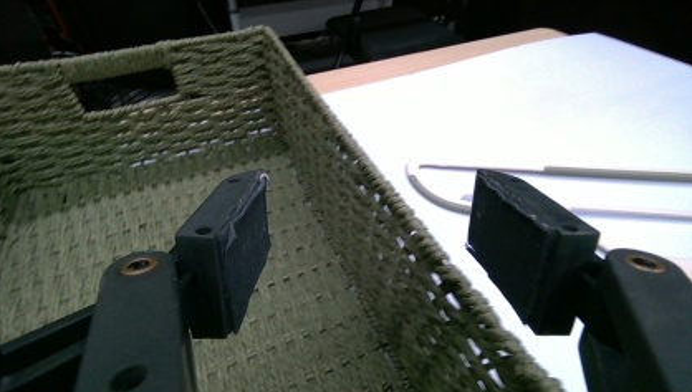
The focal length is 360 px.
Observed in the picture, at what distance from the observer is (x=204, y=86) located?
1.119 feet

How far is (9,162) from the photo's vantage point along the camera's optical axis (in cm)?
31.5

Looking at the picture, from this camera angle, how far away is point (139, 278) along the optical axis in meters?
0.067

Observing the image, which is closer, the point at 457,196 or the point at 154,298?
the point at 154,298

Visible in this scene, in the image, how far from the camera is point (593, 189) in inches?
13.63

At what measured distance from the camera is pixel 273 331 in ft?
0.778

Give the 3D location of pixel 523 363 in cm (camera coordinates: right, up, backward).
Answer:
(5.5, -5.2, -11.0)

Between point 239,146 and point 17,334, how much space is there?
0.765ft

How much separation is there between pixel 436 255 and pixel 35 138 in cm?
35.7

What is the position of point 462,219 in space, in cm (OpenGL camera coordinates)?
(10.4, -2.1, -31.8)

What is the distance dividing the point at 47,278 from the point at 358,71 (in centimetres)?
47.1

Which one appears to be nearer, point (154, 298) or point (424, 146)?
point (154, 298)

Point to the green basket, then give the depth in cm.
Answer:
(345, 204), 23.1 cm

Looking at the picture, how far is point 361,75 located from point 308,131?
1.083 ft

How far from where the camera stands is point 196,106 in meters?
0.350

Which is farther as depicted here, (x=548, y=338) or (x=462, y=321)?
(x=548, y=338)

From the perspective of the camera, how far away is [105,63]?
298 millimetres

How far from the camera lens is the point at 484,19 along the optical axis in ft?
4.453
